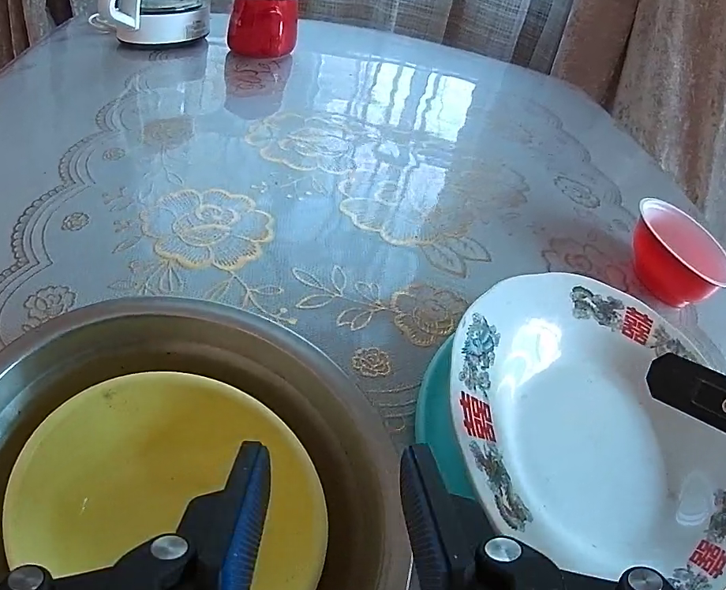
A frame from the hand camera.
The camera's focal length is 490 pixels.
* **further back: the glossy flowered cover at <337, 147> or the red mug at <263, 20>:** The red mug
* **further back: the spot at pixel <383, 323> or the yellow plate at <147, 487>:** The spot at pixel <383, 323>
* **further back: the spot at pixel <210, 390> or the white patterned plate at <573, 431>:** The white patterned plate at <573, 431>
* **further back: the spot at pixel <503, 520> or the spot at pixel <313, 341>:** The spot at pixel <313, 341>
